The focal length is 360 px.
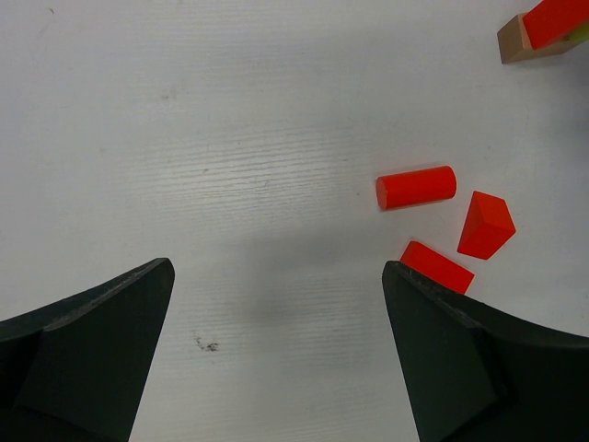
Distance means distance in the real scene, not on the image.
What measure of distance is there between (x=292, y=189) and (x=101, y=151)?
0.462ft

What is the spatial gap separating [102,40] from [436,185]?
0.259 m

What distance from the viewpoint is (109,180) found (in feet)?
0.851

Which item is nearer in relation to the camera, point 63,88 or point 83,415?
point 83,415

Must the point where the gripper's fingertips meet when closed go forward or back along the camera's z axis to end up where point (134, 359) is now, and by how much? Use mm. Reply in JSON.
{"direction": "back", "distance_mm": 34}

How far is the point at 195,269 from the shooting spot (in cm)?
26.3

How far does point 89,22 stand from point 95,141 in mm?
85

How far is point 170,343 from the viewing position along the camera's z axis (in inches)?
10.40

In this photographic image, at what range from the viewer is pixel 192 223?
10.32 inches

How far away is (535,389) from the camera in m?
0.058

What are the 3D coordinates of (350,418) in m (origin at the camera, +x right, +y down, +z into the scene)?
(0.045, 0.145, 0.270)

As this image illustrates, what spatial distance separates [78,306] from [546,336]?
4.25 inches

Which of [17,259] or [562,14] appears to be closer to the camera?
[562,14]

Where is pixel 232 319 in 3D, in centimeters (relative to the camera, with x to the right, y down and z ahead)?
(-4.3, 6.8, 26.5)

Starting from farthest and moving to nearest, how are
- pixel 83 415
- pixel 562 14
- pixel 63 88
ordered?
pixel 63 88 > pixel 562 14 > pixel 83 415

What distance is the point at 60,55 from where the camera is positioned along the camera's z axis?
0.256 metres

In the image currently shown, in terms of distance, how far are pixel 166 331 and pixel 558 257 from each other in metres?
0.302

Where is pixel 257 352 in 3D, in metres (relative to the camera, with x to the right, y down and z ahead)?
(-0.025, 0.093, 0.266)

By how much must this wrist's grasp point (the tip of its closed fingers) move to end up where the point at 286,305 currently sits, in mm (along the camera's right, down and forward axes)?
(3, 41, 117)

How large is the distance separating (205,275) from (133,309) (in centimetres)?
15.0

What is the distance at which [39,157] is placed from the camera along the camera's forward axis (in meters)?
0.257

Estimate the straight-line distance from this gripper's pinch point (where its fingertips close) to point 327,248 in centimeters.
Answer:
12.1

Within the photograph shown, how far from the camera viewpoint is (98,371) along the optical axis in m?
0.094

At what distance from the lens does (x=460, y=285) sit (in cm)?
25.8

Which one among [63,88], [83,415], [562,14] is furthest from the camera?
[63,88]

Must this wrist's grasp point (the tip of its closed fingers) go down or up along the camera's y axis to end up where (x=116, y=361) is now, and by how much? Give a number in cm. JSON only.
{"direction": "down", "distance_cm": 2.2}

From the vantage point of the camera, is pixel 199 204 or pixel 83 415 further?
pixel 199 204
